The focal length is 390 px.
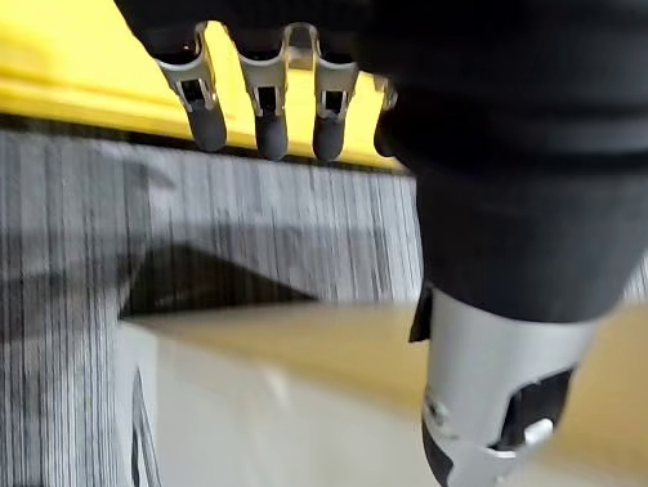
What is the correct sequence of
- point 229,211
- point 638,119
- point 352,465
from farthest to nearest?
point 229,211, point 352,465, point 638,119

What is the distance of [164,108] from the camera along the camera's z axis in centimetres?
40.1

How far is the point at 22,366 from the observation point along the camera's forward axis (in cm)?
47.4

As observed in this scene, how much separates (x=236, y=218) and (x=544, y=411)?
616mm

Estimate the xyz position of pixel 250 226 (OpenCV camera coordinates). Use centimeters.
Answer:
(-12.5, -3.1, 66.4)

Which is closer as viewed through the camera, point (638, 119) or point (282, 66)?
point (638, 119)

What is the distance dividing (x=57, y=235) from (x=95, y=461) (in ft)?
0.992

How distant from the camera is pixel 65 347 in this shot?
1.637 feet

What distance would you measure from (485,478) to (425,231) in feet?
0.181

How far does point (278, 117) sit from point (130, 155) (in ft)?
1.602

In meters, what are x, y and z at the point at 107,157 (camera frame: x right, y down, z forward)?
(-0.310, -0.123, 0.556)

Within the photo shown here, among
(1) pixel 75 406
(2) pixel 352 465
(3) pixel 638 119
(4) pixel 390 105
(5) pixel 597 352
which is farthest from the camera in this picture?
(1) pixel 75 406

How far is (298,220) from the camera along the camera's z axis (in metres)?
0.718

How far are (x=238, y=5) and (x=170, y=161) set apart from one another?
58.8 cm

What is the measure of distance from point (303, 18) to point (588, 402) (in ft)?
0.405

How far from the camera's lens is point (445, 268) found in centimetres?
6.2

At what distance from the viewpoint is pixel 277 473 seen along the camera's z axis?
0.554 feet

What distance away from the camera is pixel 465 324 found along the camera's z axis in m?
0.063

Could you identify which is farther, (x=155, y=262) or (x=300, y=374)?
(x=155, y=262)

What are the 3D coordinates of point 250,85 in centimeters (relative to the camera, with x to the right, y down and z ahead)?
(-3.0, -6.4, 15.8)

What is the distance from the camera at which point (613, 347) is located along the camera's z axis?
0.583 ft

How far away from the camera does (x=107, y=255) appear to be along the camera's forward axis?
53.8 cm

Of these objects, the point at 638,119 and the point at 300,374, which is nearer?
the point at 638,119
